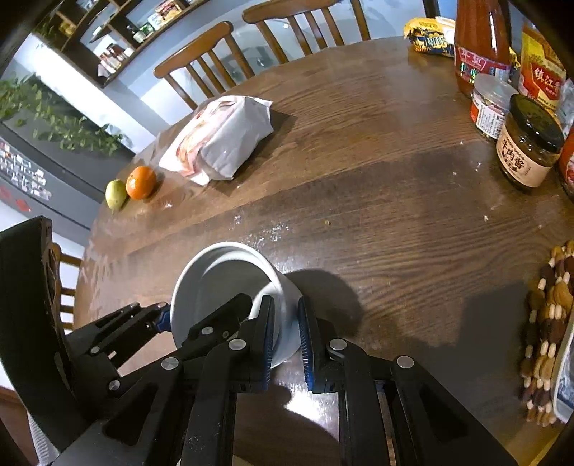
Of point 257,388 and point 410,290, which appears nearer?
point 257,388

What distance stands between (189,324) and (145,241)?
0.744ft

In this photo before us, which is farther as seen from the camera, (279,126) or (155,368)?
(279,126)

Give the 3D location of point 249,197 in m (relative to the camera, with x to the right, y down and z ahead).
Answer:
(-0.037, -0.050, 0.226)

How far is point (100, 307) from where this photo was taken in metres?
0.314

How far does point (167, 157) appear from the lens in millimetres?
326

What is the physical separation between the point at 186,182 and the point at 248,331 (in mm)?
273

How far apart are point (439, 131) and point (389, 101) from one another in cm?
7.2

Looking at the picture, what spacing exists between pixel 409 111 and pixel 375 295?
0.200 meters

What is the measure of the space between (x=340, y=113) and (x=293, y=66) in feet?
0.685

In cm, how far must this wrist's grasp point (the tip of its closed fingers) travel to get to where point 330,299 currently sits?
4.3

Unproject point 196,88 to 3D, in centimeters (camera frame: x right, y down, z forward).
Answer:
(-50.5, -90.0, 95.8)

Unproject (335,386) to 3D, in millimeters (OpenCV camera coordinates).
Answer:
(18, 49, 65)

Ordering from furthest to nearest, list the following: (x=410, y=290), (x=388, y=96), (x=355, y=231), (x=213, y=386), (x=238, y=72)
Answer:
(x=238, y=72) > (x=388, y=96) > (x=355, y=231) > (x=410, y=290) > (x=213, y=386)

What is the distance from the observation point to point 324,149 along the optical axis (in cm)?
20.9

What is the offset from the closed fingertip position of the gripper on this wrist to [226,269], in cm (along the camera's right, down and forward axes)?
(-4.1, -2.1, 1.6)

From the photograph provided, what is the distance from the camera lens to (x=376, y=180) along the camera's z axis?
173 mm

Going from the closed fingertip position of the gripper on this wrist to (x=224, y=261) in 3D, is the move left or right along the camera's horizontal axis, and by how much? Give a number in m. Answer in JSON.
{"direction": "left", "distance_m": 0.041}

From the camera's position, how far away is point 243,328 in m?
0.091

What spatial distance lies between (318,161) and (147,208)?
0.299 metres

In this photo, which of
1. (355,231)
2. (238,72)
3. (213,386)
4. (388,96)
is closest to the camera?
(213,386)

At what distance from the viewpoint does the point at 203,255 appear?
135mm

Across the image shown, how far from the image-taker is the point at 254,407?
0.147 metres

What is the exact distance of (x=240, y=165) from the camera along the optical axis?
0.775ft

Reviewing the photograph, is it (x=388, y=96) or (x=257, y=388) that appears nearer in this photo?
(x=257, y=388)

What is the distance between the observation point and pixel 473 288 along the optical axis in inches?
4.45

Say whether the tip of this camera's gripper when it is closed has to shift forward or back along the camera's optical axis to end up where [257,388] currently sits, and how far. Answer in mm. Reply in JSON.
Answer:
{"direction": "back", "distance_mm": 63}
